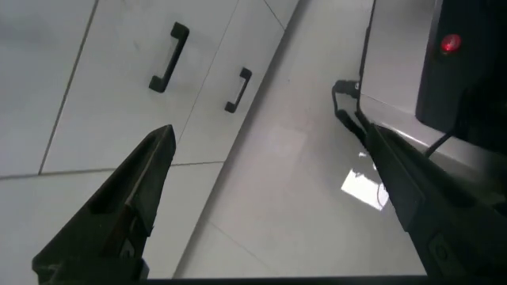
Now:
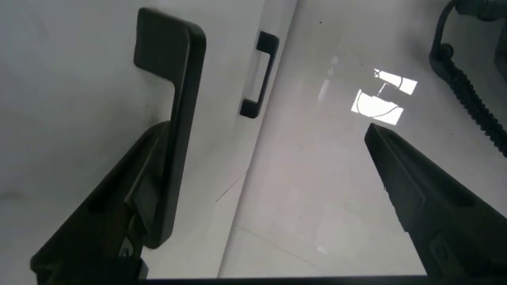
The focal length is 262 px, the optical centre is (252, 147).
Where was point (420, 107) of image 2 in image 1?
[340, 136]
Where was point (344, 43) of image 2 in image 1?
[297, 92]
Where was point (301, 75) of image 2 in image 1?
[270, 109]
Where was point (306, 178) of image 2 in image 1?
[264, 181]
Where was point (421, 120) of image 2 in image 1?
[341, 145]
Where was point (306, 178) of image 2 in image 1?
[265, 182]
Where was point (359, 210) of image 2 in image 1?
[298, 209]
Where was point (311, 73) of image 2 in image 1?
[276, 108]
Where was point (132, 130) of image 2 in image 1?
[175, 69]
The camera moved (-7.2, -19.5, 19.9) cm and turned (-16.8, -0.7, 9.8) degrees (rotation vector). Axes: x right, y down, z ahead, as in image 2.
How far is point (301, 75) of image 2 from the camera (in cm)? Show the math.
Match in image 1: (270, 109)
Lens distortion: small
Corrected for the turn = (270, 109) rotated by (16.8, 0.7, -9.8) degrees = (261, 22)
Parallax in y = 22 - 75 = -53 px
Pixels from centre = 22 - 147 = -125 px
Depth = (focal length × move down - pixels from centre × move ahead) / parallax = (262 × (-19.5) - (-125) × 19.9) / (-53) = (-5109 - (-2487.5)) / (-53) = -2621.5 / (-53) = 49.5 cm
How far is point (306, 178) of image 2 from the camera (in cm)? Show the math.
Match in image 1: (264, 181)
Lens distortion: small
Corrected for the turn = (264, 181) rotated by (16.8, 0.7, -9.8) degrees = (266, 101)
Parallax in y = 101 - 178 = -77 px
Pixels from centre = 101 - 147 = -46 px
Depth = (focal length × move down - pixels from centre × move ahead) / parallax = (262 × (-19.5) - (-46) × 19.9) / (-77) = (-5109 - (-915.4)) / (-77) = -4193.6 / (-77) = 54.5 cm
